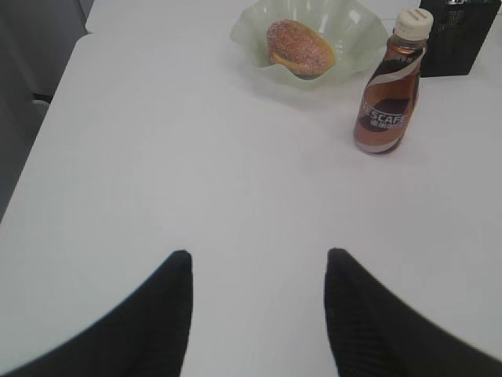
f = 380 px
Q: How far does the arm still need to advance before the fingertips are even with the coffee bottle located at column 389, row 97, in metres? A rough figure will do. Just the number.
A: 0.31
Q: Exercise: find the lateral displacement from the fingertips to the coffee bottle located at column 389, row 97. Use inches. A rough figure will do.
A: right: 5
